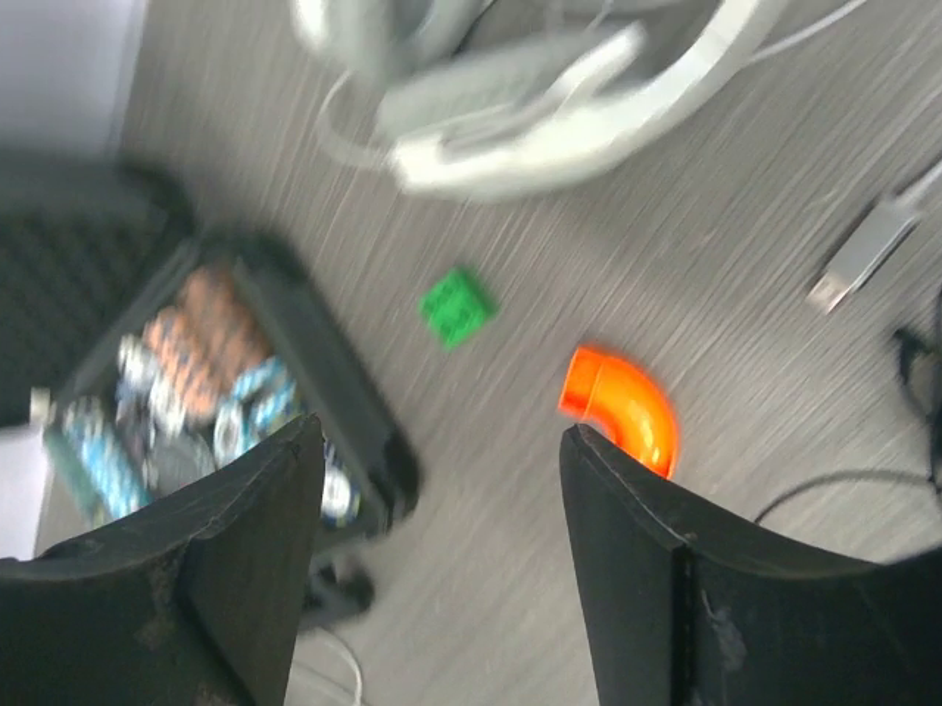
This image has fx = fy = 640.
Where would the white over-ear headset be in the camera's coordinate system (x right, y down, z forward)? Give x, y, z in cm.
Answer:
(2.2, -8.6, 22.4)
Determine the vector, in cm, from the camera's origin to the padded ear cup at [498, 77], with components along x right, y down, z forward.
Answer:
(1.6, -9.9, 22.1)
